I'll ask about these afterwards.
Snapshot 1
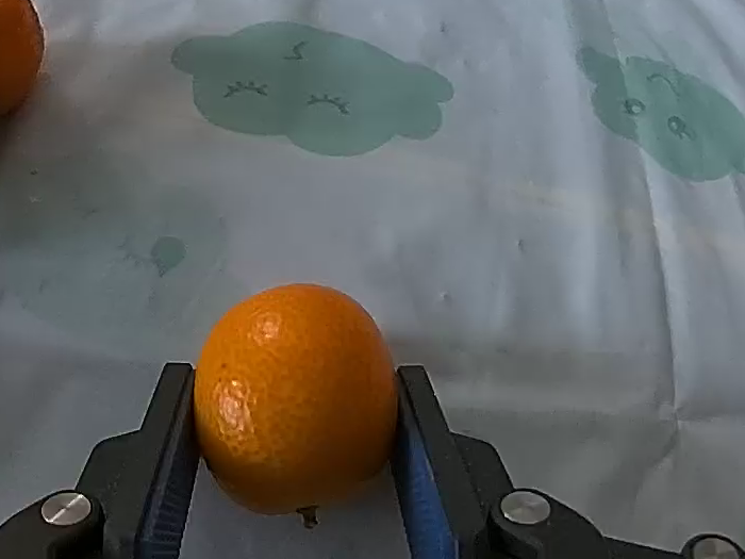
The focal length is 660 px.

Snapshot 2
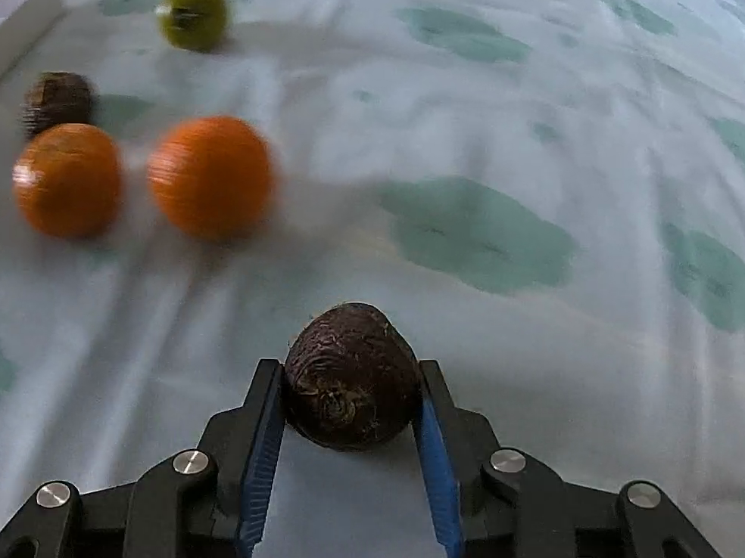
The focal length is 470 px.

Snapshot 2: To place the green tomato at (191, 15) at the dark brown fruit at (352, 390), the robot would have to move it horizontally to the right in the image.
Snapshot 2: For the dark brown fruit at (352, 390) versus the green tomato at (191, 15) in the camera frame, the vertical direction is down.
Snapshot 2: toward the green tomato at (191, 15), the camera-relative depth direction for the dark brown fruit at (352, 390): farther
